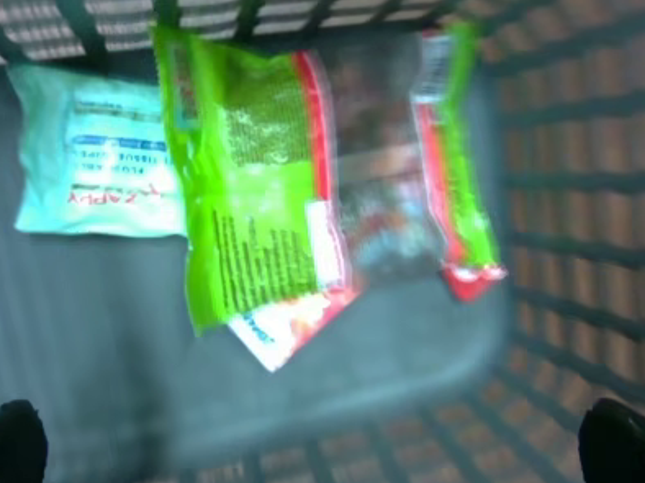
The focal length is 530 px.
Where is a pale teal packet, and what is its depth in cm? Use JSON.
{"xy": [100, 189], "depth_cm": 25.2}
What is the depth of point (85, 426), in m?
0.295
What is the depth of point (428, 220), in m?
0.290
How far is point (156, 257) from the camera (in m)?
0.290
